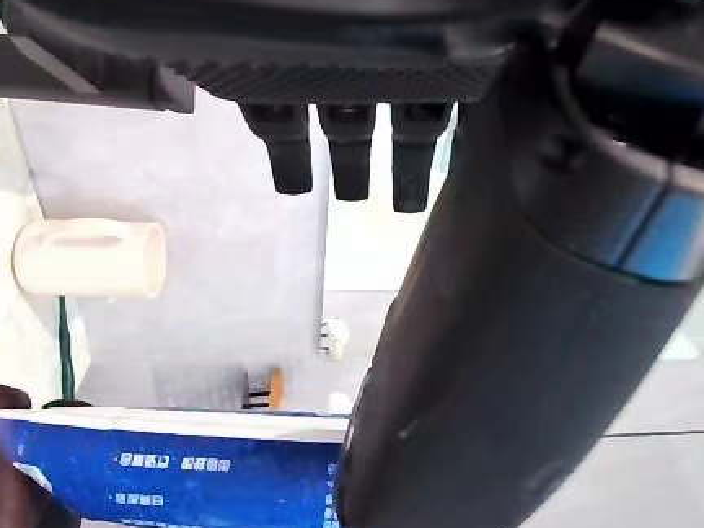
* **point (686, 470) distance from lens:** 88 cm
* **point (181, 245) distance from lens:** 54 cm
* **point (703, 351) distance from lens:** 73 cm
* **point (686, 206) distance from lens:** 5 cm
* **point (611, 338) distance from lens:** 6 cm
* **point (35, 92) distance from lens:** 42 cm
